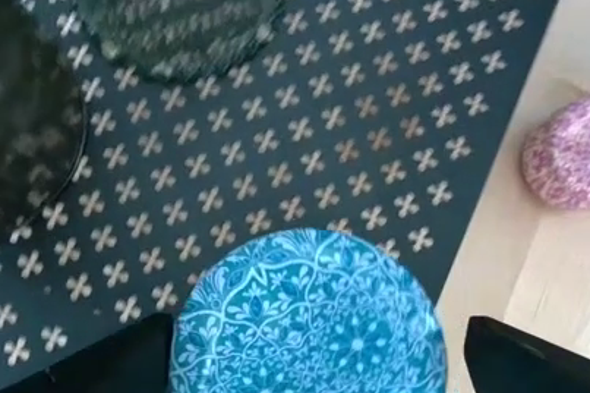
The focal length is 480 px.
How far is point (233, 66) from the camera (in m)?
0.15
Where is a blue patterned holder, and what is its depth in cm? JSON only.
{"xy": [306, 368], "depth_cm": 9.9}
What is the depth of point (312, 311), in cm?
9.9
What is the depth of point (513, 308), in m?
0.29
